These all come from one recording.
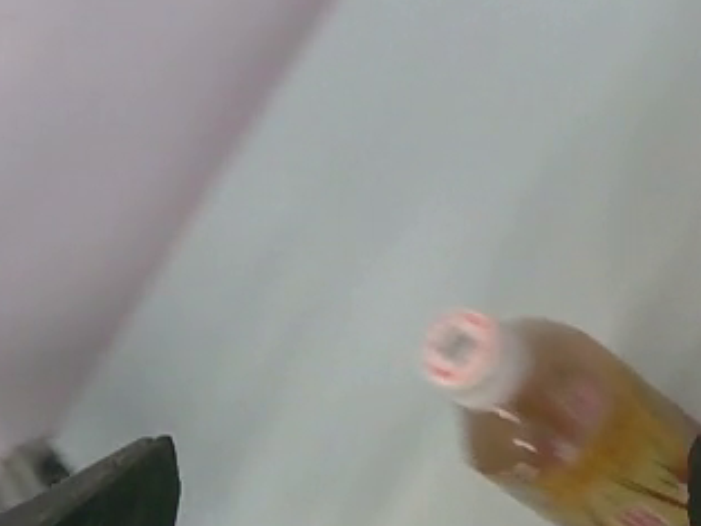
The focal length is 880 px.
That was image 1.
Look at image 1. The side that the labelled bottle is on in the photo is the right.
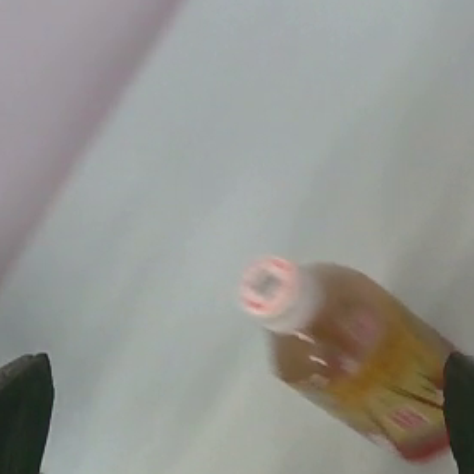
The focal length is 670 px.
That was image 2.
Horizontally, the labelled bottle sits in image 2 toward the right.
